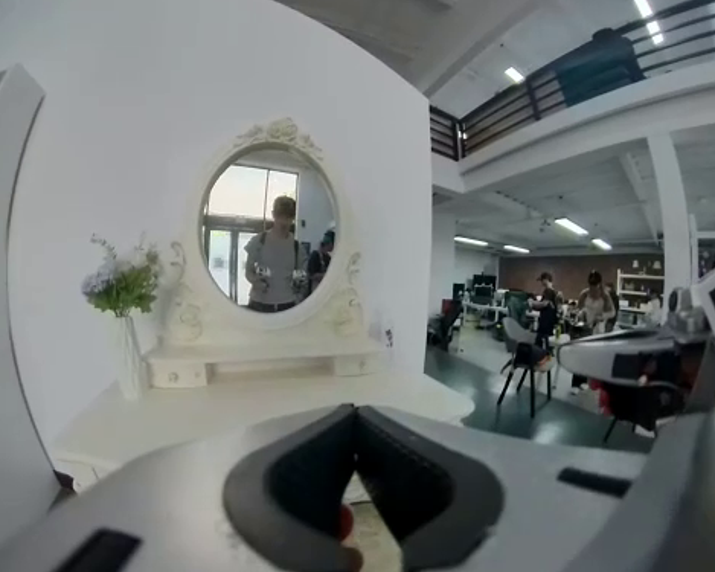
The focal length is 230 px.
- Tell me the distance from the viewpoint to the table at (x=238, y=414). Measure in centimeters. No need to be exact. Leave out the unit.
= 46
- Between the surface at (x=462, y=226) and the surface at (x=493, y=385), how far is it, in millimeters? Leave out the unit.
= 3351
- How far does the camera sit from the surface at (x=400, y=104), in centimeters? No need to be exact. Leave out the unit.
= 91
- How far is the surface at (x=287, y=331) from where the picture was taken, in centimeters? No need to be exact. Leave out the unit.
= 74
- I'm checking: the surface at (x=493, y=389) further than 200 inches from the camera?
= No.
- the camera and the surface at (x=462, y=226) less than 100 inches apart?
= No.
